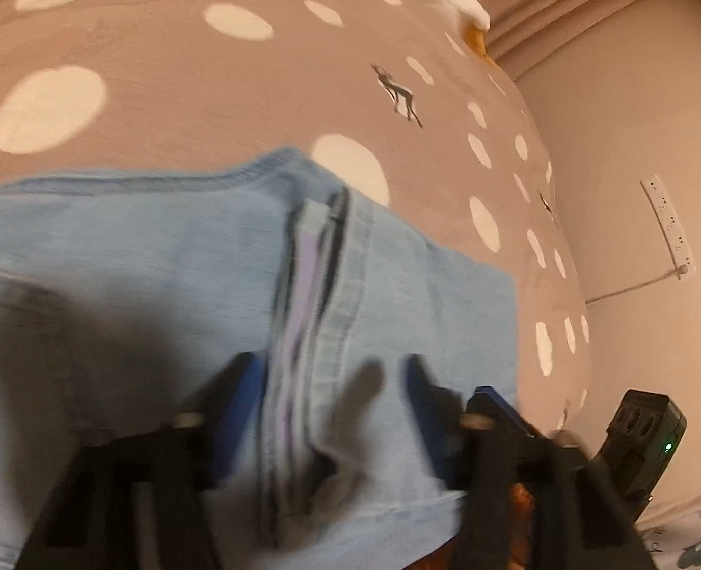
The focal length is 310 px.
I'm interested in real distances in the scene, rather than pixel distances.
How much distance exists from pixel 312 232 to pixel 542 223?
64.4cm

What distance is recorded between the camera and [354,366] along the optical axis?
131 mm

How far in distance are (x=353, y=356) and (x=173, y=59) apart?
0.21 meters

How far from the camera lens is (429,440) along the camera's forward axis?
3.56 inches

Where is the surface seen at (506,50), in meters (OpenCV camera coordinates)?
(0.799, -1.169, 1.091)

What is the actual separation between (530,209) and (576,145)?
0.97 meters

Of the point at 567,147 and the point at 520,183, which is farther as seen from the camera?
the point at 567,147

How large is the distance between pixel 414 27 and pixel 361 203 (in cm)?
52.2

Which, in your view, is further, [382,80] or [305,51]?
[382,80]

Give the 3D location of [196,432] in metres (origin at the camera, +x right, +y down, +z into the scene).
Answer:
(-0.040, 0.039, 0.068)

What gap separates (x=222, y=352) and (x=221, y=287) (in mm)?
25

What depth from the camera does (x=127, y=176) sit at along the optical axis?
0.296ft

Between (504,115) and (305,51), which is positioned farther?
(504,115)

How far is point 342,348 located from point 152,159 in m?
0.12

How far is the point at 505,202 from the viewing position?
427 mm

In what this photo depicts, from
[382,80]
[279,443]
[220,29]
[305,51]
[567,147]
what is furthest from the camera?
[567,147]

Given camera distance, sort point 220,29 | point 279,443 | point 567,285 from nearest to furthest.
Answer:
1. point 279,443
2. point 220,29
3. point 567,285

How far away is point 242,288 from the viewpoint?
119 mm

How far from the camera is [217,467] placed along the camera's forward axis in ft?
0.22

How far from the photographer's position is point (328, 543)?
0.324ft

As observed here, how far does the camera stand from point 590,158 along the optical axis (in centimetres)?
98.8

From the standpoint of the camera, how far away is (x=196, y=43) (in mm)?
153

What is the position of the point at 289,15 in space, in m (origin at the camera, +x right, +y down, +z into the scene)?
(-0.065, -0.302, 0.248)
